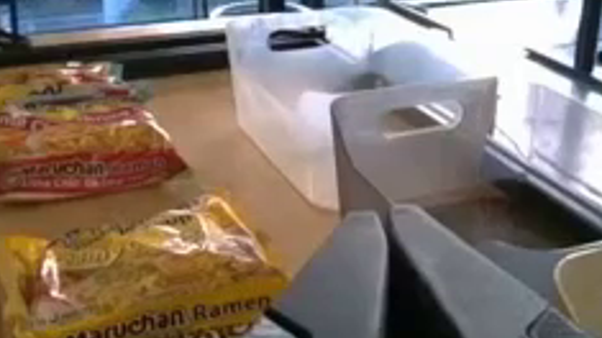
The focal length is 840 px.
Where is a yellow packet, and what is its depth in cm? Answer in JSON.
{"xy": [113, 288], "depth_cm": 38.5}
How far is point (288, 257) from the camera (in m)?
0.47
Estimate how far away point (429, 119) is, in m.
0.55
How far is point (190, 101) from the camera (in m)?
0.72
